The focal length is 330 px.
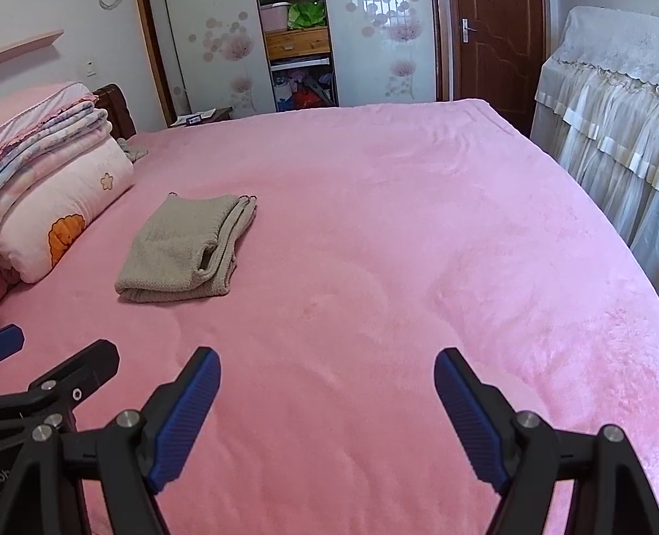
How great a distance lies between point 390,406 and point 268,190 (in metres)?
0.669

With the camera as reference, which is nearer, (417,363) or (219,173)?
(417,363)

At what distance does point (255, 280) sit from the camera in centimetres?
60.6

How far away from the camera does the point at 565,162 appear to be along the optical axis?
1.269 metres

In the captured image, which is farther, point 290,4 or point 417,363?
point 290,4

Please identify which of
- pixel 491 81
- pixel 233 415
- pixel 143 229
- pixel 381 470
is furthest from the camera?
pixel 491 81

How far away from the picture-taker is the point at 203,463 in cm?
35.0

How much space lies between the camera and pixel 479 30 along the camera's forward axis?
207.5 centimetres

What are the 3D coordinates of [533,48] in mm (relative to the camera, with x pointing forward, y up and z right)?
(2076, 1955, 1843)

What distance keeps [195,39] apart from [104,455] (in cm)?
265.8

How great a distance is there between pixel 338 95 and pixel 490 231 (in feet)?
6.237

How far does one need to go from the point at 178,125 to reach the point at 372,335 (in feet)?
6.948

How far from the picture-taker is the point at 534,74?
222.7 centimetres

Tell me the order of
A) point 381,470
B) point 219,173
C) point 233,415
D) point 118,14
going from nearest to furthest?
1. point 381,470
2. point 233,415
3. point 219,173
4. point 118,14

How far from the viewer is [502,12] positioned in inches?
75.62

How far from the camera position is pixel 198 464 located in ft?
1.143

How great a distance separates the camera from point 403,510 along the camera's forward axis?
0.288m

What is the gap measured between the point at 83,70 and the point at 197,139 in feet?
3.366

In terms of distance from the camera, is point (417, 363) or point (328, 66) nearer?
point (417, 363)

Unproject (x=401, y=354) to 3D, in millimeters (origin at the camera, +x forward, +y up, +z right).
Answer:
(452, -123, 102)

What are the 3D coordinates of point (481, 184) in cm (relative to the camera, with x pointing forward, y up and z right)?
(76.3, 20.9, 38.6)

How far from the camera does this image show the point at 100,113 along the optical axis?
33.92 inches

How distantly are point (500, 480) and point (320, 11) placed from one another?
2.519 meters
